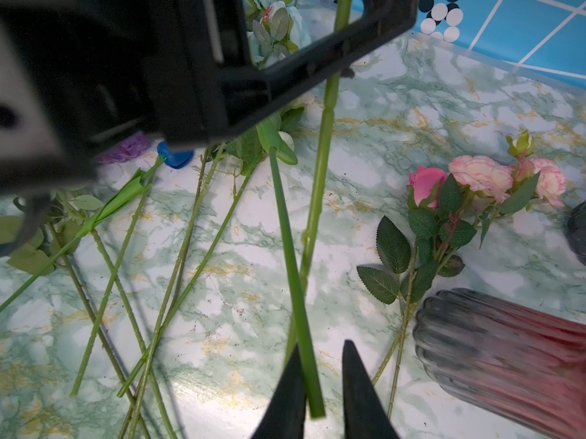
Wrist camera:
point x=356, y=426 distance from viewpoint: 0.060 m
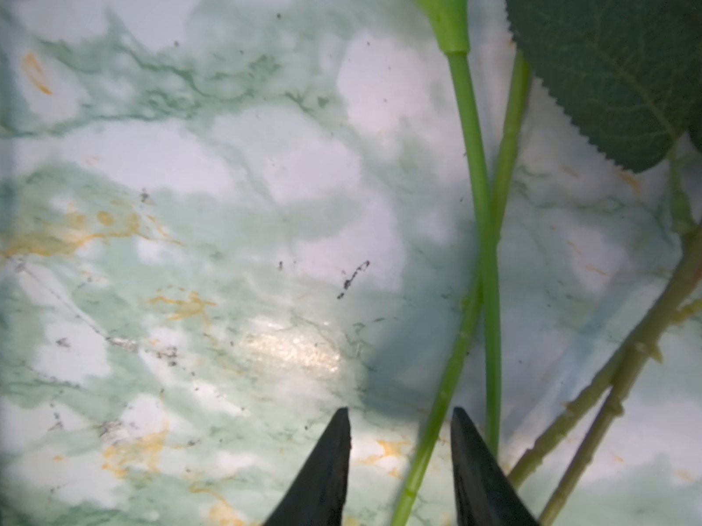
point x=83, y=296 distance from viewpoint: 0.120 m
